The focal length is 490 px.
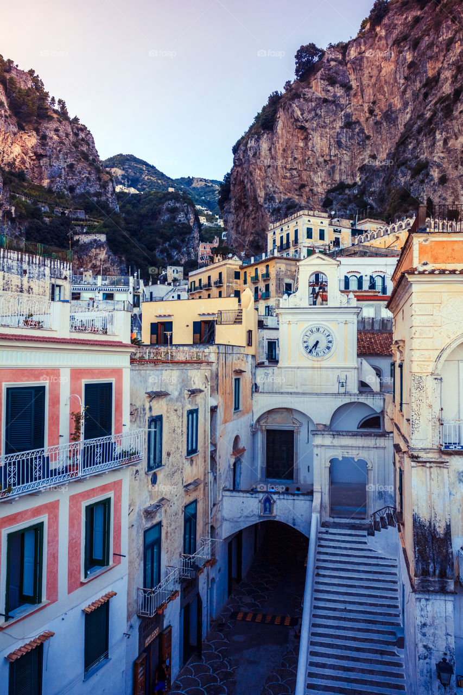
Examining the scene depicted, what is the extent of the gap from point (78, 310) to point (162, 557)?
370 inches

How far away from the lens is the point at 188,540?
19.0 m

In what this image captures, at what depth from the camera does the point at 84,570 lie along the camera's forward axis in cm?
1255

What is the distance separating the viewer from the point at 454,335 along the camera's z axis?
484 inches

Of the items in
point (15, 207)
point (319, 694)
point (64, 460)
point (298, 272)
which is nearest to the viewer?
point (64, 460)

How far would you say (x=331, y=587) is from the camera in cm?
1844

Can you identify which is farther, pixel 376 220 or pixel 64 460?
pixel 376 220

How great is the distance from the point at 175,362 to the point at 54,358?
6385mm

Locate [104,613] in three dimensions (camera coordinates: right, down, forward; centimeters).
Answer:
(-344, 719, 1325)

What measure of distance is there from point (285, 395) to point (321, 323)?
4971 millimetres

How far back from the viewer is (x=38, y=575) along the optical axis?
36.5 feet

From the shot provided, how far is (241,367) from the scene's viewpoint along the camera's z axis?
2714 cm

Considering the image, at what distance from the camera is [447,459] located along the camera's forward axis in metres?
12.3

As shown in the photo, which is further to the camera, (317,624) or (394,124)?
(394,124)

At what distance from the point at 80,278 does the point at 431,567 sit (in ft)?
184

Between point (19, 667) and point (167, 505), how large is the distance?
7127mm

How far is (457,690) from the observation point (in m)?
12.0

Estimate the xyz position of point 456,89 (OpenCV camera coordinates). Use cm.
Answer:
(2913, -3346, 6350)

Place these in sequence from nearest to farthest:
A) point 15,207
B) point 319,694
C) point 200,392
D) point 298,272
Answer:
point 319,694, point 200,392, point 298,272, point 15,207

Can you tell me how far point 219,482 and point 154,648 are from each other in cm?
799

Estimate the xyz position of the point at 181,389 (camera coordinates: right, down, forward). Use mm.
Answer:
(-1892, 1594, 18562)

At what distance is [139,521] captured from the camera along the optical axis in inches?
598

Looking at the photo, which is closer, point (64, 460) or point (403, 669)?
point (64, 460)
